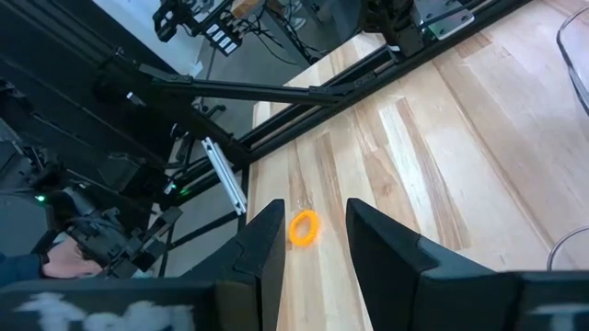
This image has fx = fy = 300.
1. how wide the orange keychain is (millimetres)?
about 53 millimetres
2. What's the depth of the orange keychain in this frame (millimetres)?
about 438 millimetres
